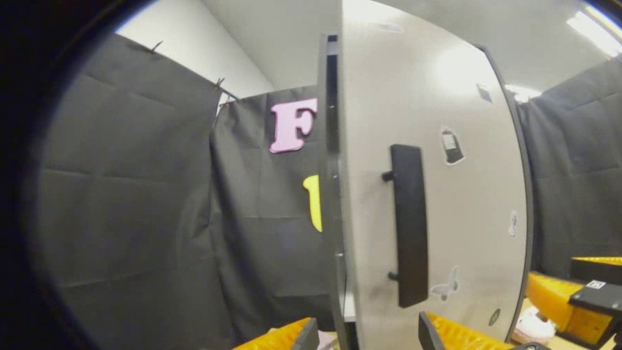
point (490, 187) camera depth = 24.4 cm.
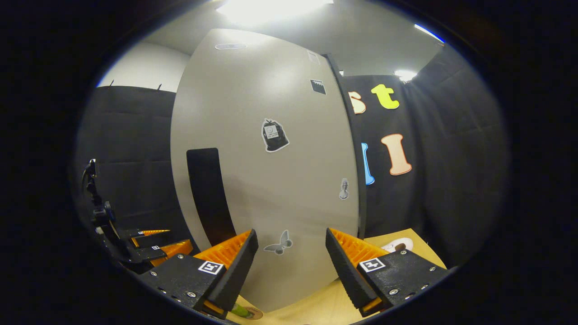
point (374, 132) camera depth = 77.1 cm.
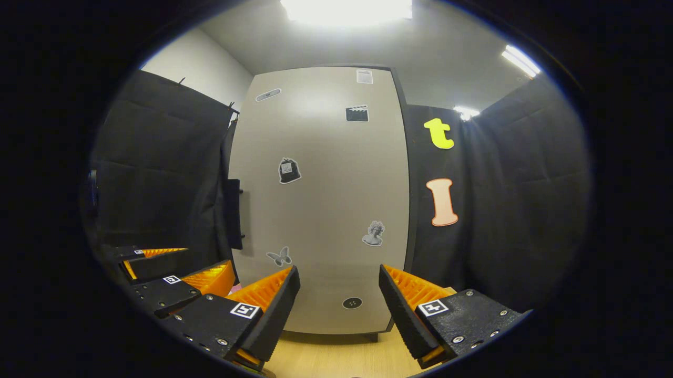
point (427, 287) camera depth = 8.7 cm.
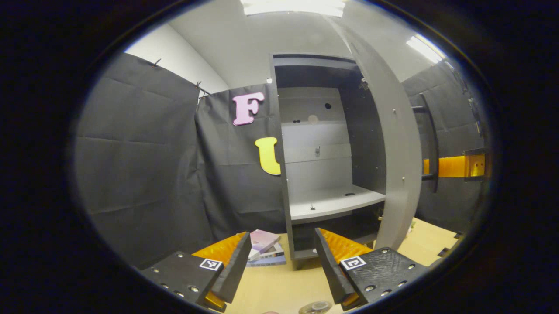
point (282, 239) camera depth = 68.7 cm.
